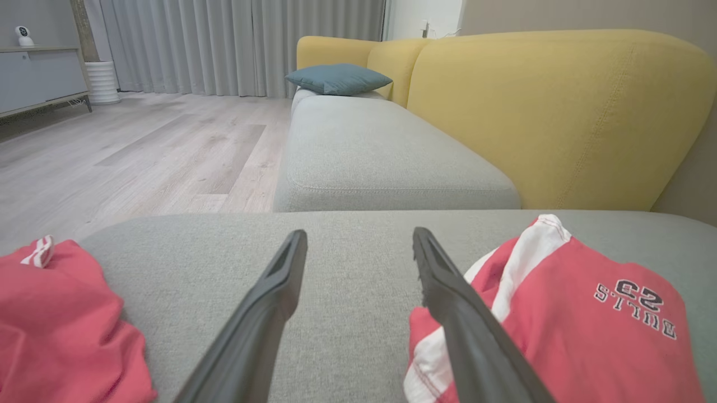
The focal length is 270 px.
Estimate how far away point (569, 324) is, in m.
0.183
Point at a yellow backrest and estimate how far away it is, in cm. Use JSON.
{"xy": [576, 105], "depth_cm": 54.2}
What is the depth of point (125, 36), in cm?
279.2
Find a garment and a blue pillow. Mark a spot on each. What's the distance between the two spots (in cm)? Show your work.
Garment: pixel (591, 315), depth: about 19.7 cm
Blue pillow: pixel (344, 79), depth: about 151.8 cm
Difference in the image plane: about 86.4 cm
Depth difference = 151.8 - 19.7 = 132.1 cm
Straight-line distance = sqrt(difference in the image plane^2 + depth difference^2) = sqrt(86.4^2 + 132.1^2) = 157.8 cm
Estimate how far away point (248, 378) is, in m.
0.057
